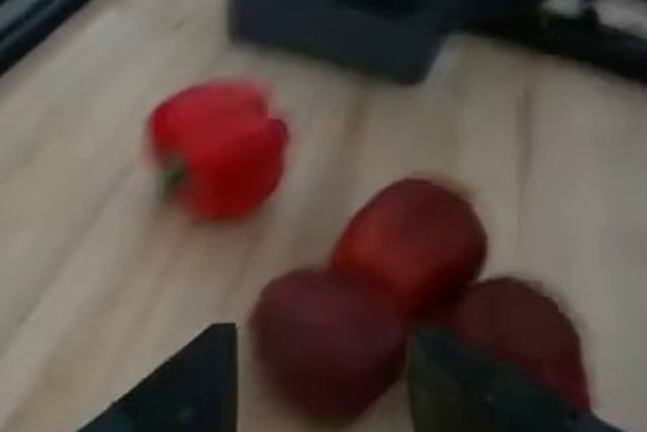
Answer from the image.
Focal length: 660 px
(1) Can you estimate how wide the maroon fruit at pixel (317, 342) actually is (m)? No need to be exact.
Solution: 0.07 meters.
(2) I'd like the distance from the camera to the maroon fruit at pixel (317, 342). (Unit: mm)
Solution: 294 millimeters.
